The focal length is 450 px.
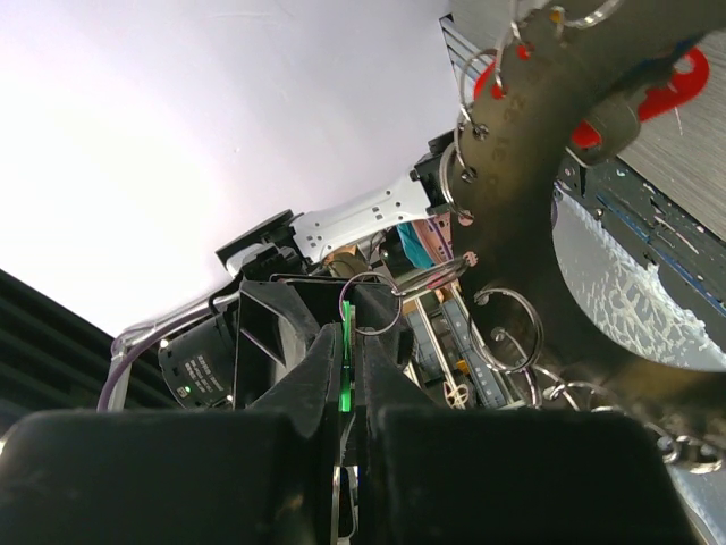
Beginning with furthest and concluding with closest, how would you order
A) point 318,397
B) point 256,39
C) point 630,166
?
point 256,39
point 630,166
point 318,397

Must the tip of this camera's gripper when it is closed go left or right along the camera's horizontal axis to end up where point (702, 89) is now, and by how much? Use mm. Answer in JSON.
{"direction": "right", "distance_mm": 207}

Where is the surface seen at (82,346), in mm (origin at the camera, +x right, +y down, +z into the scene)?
(-1289, 325, 2072)

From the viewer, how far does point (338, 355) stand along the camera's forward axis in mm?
121

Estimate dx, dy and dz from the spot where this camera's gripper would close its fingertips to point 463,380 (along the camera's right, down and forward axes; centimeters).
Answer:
(96.5, 91.6, 387.6)

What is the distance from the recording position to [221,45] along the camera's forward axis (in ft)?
2.160

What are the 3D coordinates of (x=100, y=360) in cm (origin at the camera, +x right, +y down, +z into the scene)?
(-123.9, 40.0, 213.4)

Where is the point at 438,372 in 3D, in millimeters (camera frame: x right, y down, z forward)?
(759, 887, 4150)

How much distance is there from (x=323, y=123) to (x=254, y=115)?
0.119 metres

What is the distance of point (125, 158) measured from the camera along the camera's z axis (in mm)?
735

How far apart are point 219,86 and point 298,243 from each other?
30.4 cm

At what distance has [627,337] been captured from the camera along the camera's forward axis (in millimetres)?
557

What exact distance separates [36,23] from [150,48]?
13.7cm

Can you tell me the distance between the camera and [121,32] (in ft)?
2.024

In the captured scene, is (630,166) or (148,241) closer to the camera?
(630,166)

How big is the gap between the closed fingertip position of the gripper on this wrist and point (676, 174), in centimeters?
30.5

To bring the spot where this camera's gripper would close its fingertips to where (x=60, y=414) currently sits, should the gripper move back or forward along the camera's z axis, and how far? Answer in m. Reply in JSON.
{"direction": "back", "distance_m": 0.115}

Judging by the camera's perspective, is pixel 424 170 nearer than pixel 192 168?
Yes

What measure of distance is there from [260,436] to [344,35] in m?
0.758

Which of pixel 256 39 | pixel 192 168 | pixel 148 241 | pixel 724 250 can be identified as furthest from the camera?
pixel 148 241

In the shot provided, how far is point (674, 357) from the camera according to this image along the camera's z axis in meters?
0.453

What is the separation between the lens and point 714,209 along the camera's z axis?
0.979 feet

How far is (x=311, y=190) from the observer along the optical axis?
865mm

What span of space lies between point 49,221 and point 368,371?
878 mm

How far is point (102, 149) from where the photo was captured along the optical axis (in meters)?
0.717

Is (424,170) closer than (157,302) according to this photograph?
Yes

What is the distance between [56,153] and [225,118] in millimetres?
273
